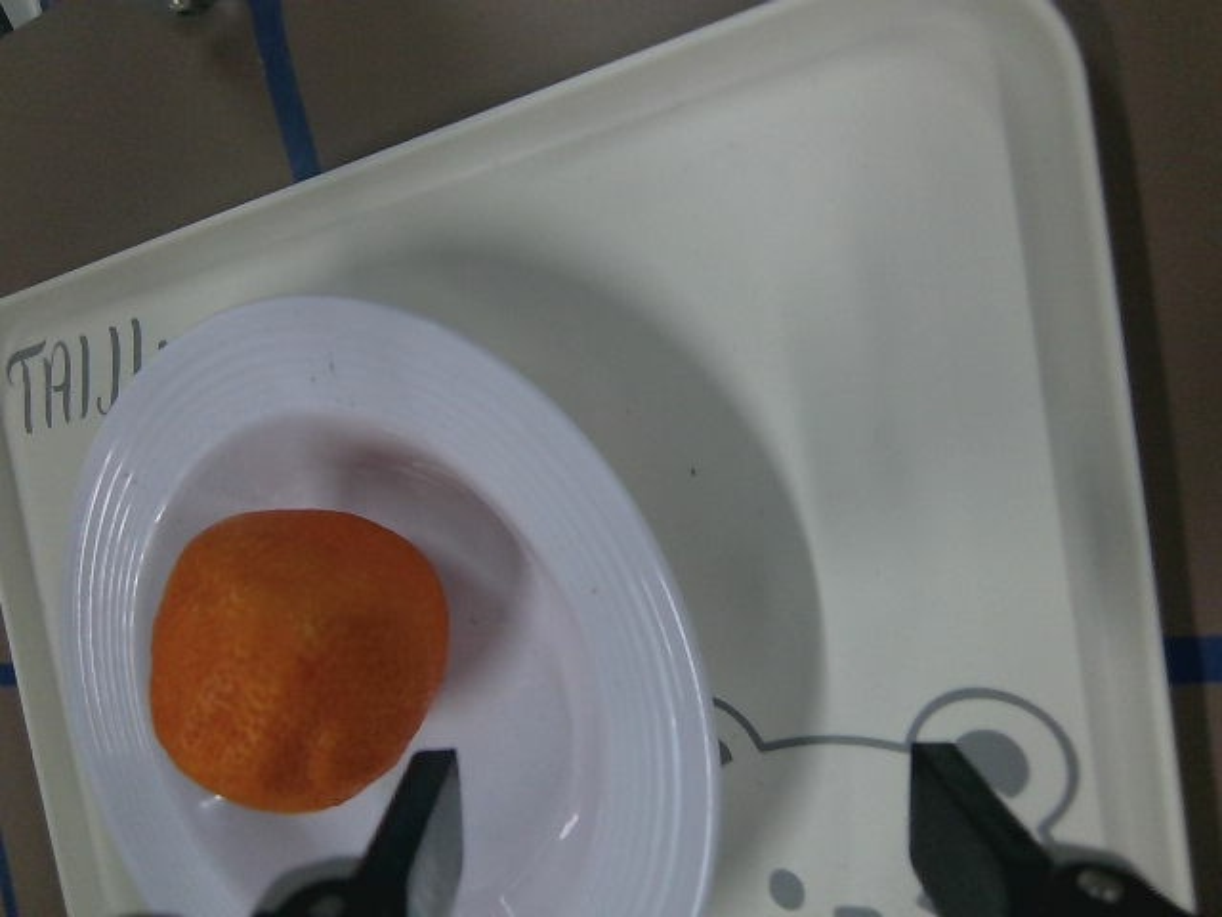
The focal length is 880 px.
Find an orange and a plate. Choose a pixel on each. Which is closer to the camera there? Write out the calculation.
Orange: pixel (302, 619), depth ≈ 19.6 cm
Plate: pixel (350, 405), depth ≈ 22.5 cm
Depths: 19.6 < 22.5
Closer to the camera: orange
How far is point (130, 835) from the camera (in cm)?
29.0
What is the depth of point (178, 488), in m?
0.255
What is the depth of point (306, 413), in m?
0.233
